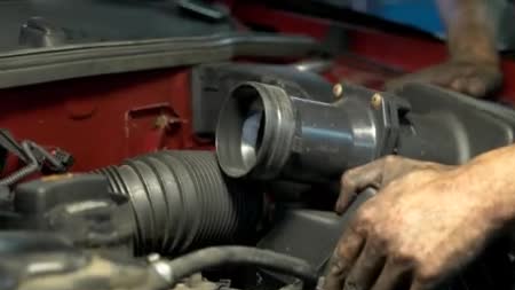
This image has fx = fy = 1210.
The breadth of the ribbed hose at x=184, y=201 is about 9.6cm.
